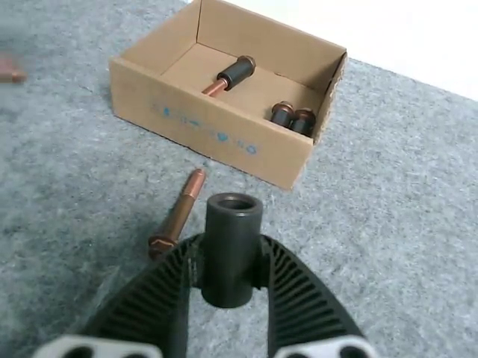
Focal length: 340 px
the cardboard box at (209, 127) camera depth - 23.7 centimetres
the black sleeve at (234, 223) span across - 2.0 centimetres
the black sleeve at (234, 223) longest visible dimension - 4.1 centimetres
